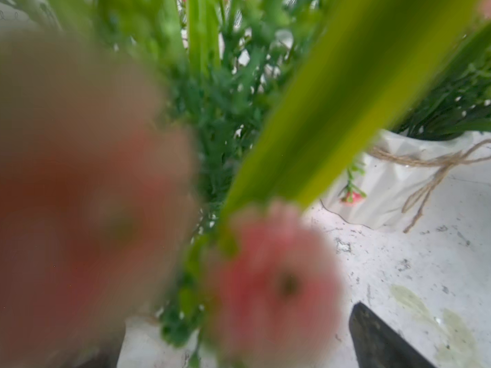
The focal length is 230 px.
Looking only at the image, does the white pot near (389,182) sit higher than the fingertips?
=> yes
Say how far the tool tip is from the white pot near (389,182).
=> 12.5 centimetres
